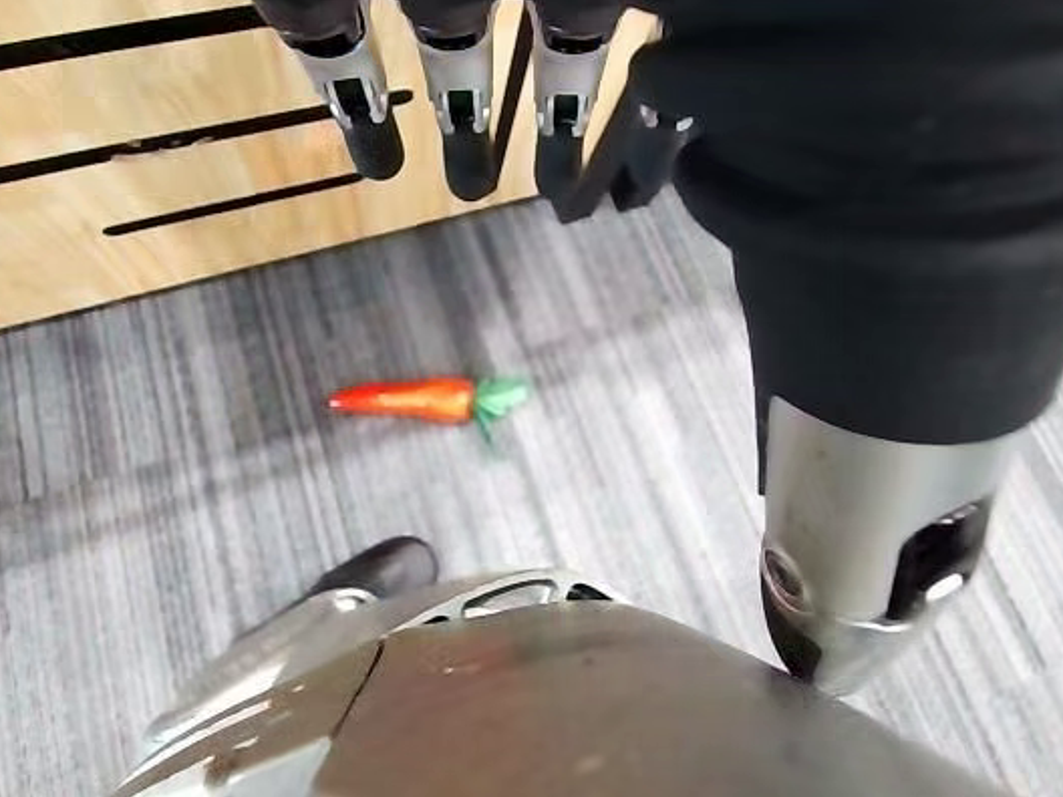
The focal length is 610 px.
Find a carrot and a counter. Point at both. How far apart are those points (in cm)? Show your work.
Carrot: pixel (407, 403), depth: about 60.4 cm
Counter: pixel (53, 99), depth: about 33.8 cm
Difference across the image: about 24.2 cm
Depth difference = 60.4 - 33.8 = 26.6 cm
Total distance = sqrt(difference across the image^2 + depth difference^2) = sqrt(24.2^2 + 26.6^2) = 36.0 cm
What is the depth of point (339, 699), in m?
0.13
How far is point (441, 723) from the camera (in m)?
0.10
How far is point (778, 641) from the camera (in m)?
0.10
